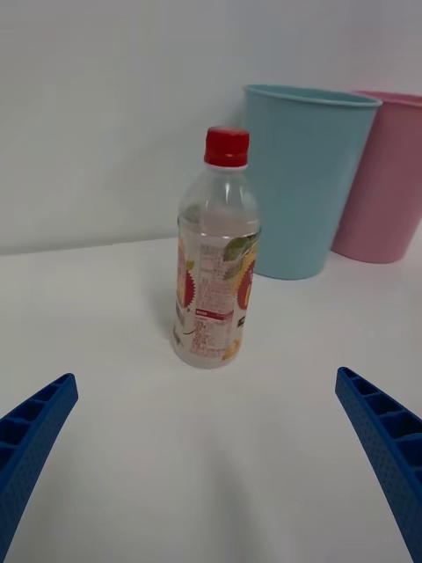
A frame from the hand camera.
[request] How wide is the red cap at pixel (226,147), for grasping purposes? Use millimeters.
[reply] About 30 mm.
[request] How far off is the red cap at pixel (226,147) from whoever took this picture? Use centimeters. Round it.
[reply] About 24 cm.
